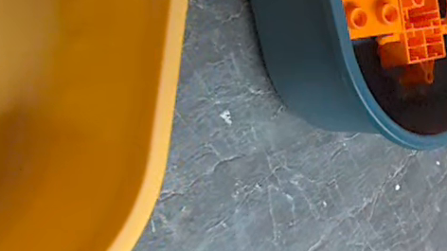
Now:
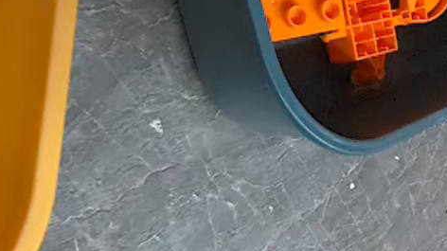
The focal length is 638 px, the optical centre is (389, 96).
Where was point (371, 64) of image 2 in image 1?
[421, 69]
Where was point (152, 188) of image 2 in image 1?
[221, 176]
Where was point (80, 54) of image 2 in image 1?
hidden
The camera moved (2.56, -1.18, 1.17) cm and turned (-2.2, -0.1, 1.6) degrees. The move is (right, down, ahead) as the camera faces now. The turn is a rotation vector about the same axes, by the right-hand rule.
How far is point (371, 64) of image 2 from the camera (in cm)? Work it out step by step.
Match in image 1: (421, 69)
Lens distortion: small
Without the rotation = (421, 69) rotated by (2.2, 0.1, -1.6) degrees = (421, 44)
Shift in x = 421 - 371 = 50 px
Pixels from centre = 421 - 389 = 32 px
Depth = (focal length * move right - pixels from centre * move ahead) / shift = (638 * 2.56 - 32 * 1.17) / 50 = (1633.28 - 37.44) / 50 = 1595.84 / 50 = 31.9 cm
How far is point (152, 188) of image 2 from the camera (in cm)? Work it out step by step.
Match in image 1: (221, 176)
Lens distortion: small, but non-square pixels can throw off triangulation
Estimated depth: about 25.4 cm
